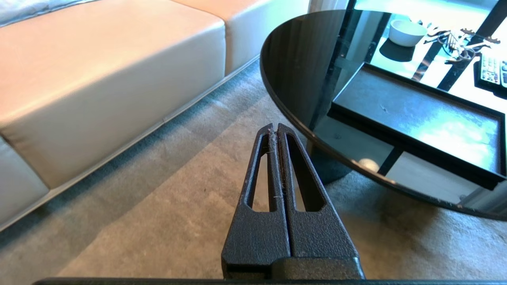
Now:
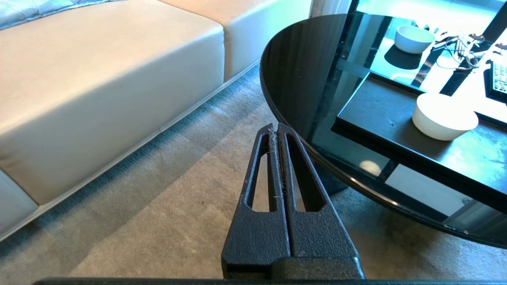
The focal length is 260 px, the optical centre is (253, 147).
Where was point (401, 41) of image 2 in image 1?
[395, 35]
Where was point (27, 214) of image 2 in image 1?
[38, 198]
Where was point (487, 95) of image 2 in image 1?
[475, 85]
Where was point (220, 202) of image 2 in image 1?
[222, 189]
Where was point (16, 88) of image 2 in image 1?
[30, 76]
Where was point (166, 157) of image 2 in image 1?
[170, 147]
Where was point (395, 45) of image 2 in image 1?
[389, 38]
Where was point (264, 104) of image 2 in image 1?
[264, 97]
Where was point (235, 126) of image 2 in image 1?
[235, 118]
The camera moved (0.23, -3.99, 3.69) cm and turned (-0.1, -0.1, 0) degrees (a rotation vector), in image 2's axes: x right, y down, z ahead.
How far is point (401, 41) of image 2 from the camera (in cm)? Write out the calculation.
Match in image 1: (395, 35)
Lens distortion: small
With the camera's turn undone = (395, 35) rotated by (0.1, 0.1, 0) degrees = (396, 34)
Parallax in y = 34 - 41 = -7 px, too small to triangulate
Estimated depth ≈ 83.1 cm
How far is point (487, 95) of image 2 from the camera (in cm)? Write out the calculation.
Match in image 1: (475, 85)
Lens distortion: small
With the camera's turn undone = (475, 85) rotated by (0.1, 0.1, 0) degrees = (476, 84)
Parallax in x = 476 - 487 = -11 px
Pixels from centre = 476 - 253 = 223 px
Depth = (focal length × move right - pixels from centre × move ahead) / parallax = (260 × 0.23 - 223 × 3.69) / (-11) = (59.8 - 822.87) / (-11) = -763.07 / (-11) = 69.4 cm
